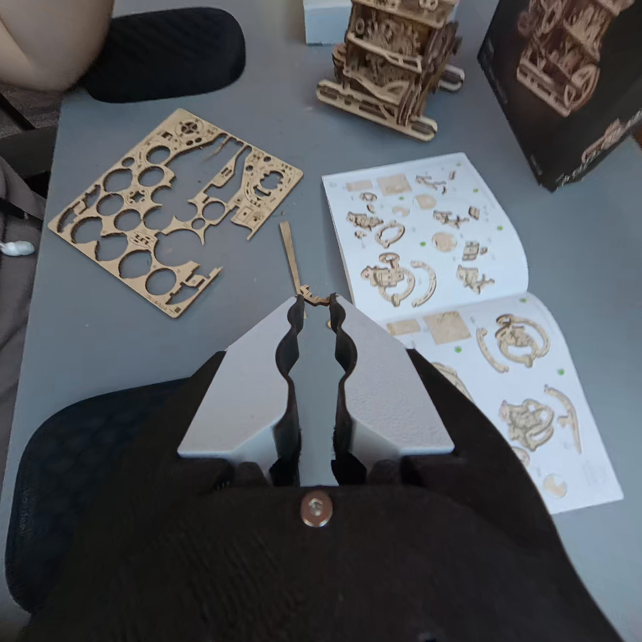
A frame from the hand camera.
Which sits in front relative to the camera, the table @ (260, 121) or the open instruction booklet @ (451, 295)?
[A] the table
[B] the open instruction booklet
B
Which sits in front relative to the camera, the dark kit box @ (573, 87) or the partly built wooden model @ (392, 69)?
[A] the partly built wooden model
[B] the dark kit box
B
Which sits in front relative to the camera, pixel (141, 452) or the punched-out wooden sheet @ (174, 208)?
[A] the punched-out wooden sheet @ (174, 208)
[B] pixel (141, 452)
B
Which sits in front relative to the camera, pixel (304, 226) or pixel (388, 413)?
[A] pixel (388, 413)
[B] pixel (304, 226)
A
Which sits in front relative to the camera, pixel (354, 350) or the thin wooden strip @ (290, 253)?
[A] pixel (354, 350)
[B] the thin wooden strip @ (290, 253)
A
